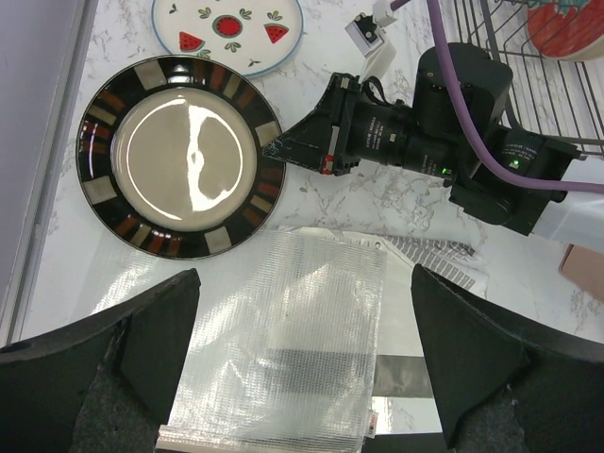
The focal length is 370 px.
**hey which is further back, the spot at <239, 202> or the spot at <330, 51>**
the spot at <330, 51>

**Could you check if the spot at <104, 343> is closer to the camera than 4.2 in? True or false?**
true

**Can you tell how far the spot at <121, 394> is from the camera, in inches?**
3.4 in

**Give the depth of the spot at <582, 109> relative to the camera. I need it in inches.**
22.5 in

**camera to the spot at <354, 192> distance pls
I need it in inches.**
18.8 in

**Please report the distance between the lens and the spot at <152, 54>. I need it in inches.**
19.5 in

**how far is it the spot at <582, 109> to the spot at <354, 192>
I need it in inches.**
16.0 in

